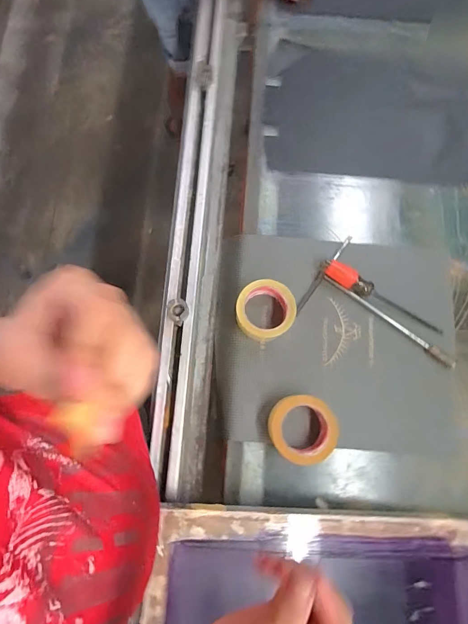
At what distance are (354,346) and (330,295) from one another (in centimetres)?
10.3

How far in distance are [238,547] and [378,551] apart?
0.706 ft

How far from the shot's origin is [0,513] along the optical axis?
229 mm

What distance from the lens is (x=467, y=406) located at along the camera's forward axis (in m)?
0.587

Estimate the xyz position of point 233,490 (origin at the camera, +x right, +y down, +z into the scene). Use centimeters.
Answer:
(-0.1, 29.9, 56.8)

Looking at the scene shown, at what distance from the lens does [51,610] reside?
245 mm

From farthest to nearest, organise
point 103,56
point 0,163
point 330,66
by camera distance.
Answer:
point 103,56 → point 0,163 → point 330,66

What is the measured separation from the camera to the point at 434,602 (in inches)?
19.67

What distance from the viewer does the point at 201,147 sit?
0.689 meters

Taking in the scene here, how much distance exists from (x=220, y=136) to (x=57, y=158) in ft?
4.022

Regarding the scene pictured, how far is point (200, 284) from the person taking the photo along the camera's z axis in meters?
0.644

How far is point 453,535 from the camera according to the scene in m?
0.528

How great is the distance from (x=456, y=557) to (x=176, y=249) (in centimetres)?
67.0

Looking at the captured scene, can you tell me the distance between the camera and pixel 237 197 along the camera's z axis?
1531mm

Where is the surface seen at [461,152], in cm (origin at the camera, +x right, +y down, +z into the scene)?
(48.3, -33.8, 73.9)

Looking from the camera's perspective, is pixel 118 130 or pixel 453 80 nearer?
pixel 453 80

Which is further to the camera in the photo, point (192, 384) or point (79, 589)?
point (192, 384)

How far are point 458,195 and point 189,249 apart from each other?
21.31 inches

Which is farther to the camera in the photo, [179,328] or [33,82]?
[33,82]

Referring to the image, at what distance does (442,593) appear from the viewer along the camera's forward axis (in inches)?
19.72

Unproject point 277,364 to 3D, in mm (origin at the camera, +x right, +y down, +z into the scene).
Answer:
(82, 100, 648)

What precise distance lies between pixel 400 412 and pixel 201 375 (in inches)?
14.00

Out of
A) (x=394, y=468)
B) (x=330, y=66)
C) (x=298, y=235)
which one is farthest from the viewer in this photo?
(x=330, y=66)
